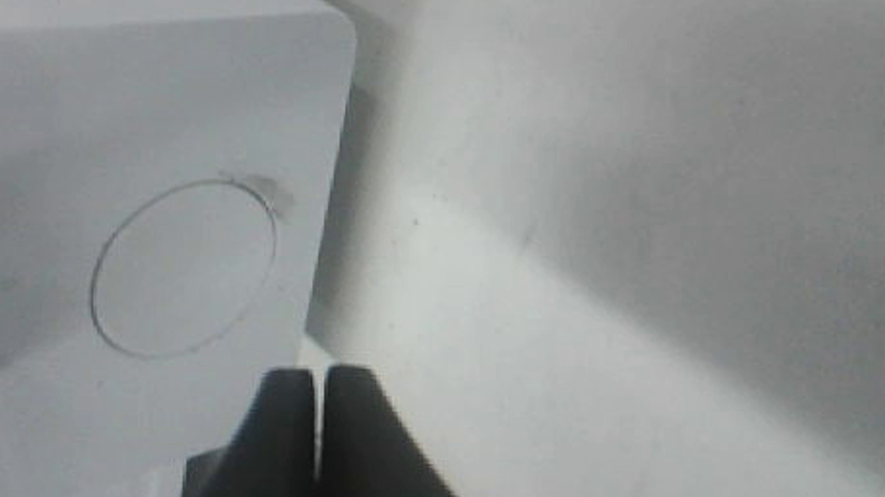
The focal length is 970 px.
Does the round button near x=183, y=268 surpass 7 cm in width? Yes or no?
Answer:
No
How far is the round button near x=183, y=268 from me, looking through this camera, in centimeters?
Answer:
Somewhere near 16.3 cm.
